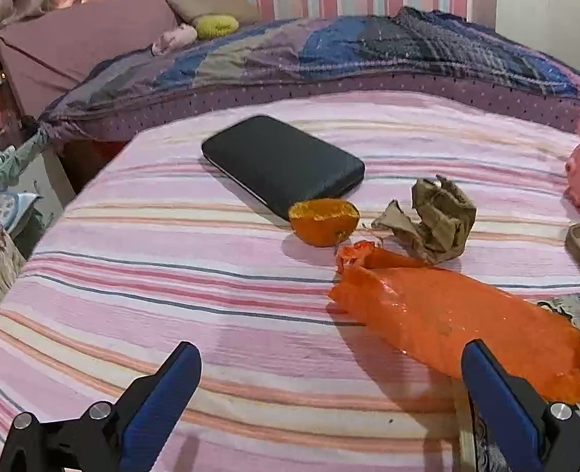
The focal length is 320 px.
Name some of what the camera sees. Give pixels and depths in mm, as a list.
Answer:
- half orange peel (323, 222): 191 mm
- black phone (283, 164): 256 mm
- crumpled brown paper (432, 221): 162 mm
- orange plastic bag (459, 322): 125 mm

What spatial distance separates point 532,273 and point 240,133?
0.275 metres

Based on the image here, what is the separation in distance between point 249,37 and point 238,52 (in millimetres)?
366

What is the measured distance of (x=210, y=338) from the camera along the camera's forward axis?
163 mm

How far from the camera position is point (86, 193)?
31.2cm

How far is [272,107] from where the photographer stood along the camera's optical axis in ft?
1.181

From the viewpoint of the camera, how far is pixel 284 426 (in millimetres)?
123

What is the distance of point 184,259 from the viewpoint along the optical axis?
8.30 inches

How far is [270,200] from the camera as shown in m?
0.234

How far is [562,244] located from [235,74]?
0.827 metres

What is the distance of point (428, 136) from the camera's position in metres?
0.276

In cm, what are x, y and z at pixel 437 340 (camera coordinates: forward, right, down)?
(12.2, 6.3, 4.5)

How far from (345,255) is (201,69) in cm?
88.3

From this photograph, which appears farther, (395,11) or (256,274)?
(395,11)

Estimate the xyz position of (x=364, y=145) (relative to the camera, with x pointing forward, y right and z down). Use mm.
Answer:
(279, 66, -83)

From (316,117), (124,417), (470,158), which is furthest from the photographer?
(316,117)

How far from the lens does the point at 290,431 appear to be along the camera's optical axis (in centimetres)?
12.1

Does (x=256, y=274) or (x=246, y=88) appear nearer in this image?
(x=256, y=274)
